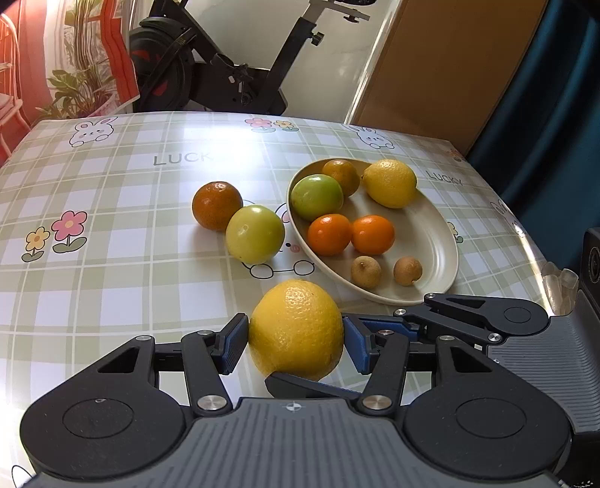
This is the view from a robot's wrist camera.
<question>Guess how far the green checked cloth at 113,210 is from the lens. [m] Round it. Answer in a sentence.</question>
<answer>The range from the camera to the green checked cloth at 113,210 is 0.22 m.</answer>
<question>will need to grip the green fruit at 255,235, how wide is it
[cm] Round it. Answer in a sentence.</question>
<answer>The green fruit at 255,235 has a width of 4 cm.</answer>
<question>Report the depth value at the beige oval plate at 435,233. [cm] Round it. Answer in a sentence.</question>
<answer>From where the picture was taken, the beige oval plate at 435,233 is about 29 cm away.</answer>
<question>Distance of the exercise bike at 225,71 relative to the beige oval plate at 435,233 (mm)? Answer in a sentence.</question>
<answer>The distance from the beige oval plate at 435,233 to the exercise bike at 225,71 is 738 mm.</answer>
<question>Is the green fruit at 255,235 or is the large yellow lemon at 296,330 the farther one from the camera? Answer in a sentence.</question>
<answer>Of the green fruit at 255,235 and the large yellow lemon at 296,330, the more remote from the camera is the green fruit.</answer>
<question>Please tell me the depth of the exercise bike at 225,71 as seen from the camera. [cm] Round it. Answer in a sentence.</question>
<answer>Seen from the camera, the exercise bike at 225,71 lies at a depth of 68 cm.</answer>
